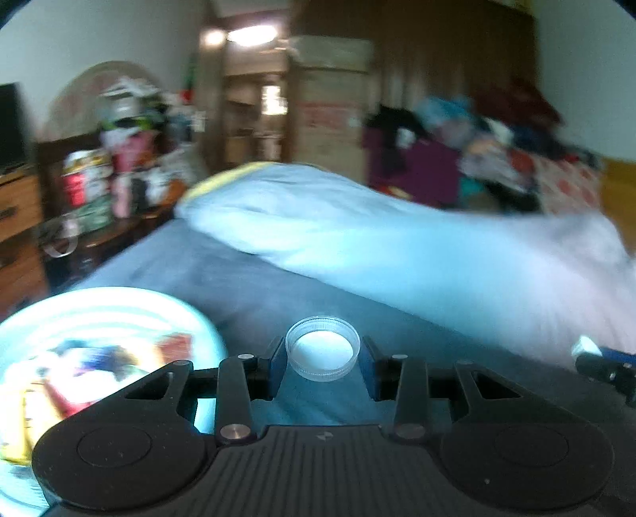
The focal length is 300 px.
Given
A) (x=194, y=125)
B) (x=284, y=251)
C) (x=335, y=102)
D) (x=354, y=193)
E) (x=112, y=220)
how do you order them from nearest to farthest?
1. (x=284, y=251)
2. (x=354, y=193)
3. (x=112, y=220)
4. (x=335, y=102)
5. (x=194, y=125)

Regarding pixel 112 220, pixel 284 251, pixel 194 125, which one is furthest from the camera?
pixel 194 125

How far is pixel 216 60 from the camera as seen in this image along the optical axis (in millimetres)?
2142

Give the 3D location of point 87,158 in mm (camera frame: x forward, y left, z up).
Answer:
(1096, 1237, 577)

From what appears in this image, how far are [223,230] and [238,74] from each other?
273.7 centimetres

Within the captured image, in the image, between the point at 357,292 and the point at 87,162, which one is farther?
the point at 87,162

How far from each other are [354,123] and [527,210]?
112.1 cm

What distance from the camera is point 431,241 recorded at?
1.899ft

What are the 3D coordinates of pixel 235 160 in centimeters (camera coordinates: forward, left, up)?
(319.5, 104.2, 126.5)

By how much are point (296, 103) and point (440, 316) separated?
1666 millimetres

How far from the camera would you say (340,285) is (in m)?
0.657

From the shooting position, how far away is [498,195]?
152.2 cm

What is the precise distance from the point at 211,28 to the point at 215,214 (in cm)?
224.2

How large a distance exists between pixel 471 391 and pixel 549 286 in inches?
21.57

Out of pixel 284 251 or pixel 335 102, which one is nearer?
pixel 284 251

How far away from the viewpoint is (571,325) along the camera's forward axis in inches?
16.36

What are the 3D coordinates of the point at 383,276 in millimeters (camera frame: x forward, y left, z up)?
(608, -119, -14)

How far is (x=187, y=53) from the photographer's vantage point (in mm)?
1978

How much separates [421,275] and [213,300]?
16.35 inches

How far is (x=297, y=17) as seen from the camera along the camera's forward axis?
65.21 inches

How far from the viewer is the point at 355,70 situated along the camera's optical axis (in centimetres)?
154.6

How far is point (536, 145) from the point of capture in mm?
1333
